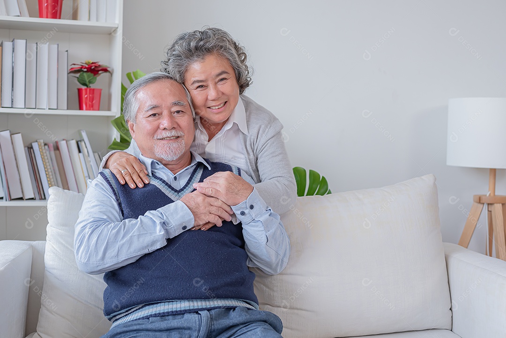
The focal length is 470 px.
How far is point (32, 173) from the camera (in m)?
2.176
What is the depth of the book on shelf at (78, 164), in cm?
223.0
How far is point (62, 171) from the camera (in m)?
2.238
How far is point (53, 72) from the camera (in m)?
2.137
